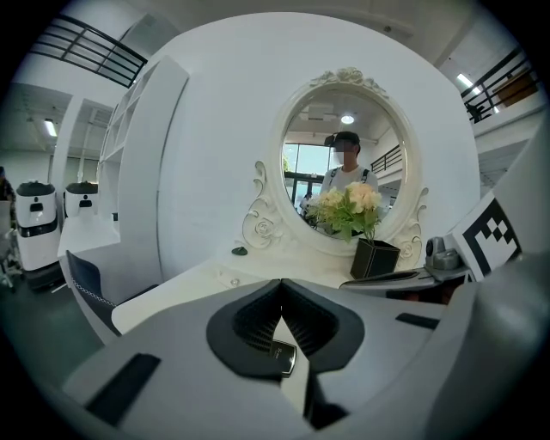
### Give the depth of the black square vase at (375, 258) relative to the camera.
27.0 cm

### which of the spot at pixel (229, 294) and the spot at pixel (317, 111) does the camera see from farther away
the spot at pixel (317, 111)

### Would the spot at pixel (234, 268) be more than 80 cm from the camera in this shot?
no

